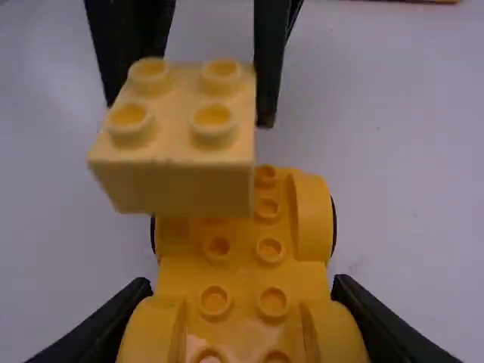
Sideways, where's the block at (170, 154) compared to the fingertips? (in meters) 0.014 to the left
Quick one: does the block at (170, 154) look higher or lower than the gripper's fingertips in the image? higher
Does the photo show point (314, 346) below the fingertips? yes
